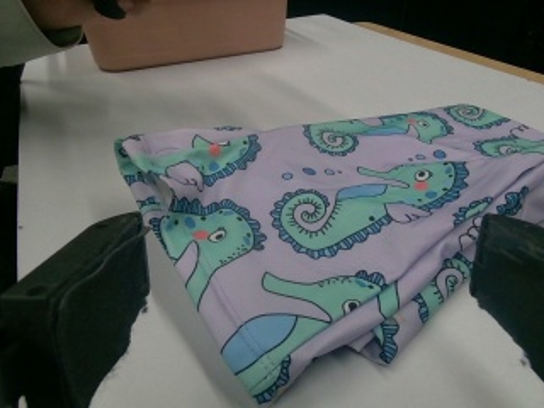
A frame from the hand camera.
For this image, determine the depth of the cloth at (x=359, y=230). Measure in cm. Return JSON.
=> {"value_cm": 18.3}
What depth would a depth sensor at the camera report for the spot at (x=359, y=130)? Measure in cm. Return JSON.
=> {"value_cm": 26.8}
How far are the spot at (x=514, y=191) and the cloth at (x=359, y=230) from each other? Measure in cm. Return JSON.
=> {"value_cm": 8.6}
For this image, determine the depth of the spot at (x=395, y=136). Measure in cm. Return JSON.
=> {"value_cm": 26.0}
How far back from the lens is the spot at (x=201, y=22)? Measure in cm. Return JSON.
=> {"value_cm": 42.8}
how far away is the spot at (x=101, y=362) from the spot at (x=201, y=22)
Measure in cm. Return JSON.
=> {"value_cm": 43.3}
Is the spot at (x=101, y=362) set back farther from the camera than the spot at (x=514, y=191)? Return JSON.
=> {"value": false}
